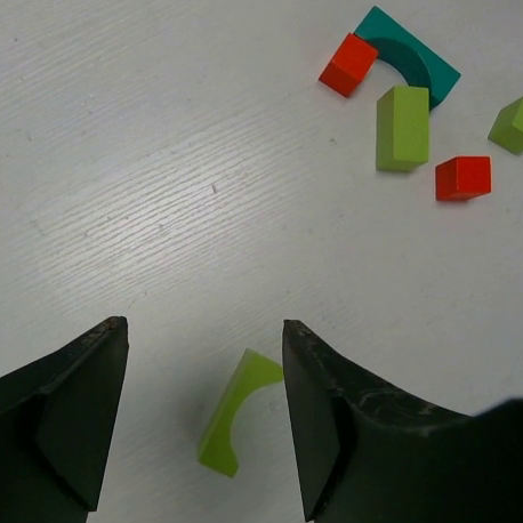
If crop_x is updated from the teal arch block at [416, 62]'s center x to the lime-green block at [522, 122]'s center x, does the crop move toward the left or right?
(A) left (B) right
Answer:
(B)
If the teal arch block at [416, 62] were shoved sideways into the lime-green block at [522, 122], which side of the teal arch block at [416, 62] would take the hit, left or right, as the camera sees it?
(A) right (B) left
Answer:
(A)
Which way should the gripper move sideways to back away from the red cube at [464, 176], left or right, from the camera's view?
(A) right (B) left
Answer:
(B)
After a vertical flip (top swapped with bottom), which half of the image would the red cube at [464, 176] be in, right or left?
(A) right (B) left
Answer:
(A)
